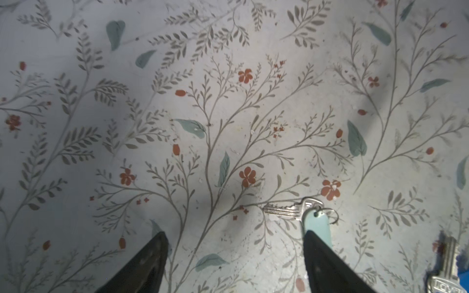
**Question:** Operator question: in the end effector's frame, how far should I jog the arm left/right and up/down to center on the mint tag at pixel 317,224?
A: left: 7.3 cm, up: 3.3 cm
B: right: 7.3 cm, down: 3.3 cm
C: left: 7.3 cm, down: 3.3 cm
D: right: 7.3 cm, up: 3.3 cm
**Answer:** B: right: 7.3 cm, down: 3.3 cm

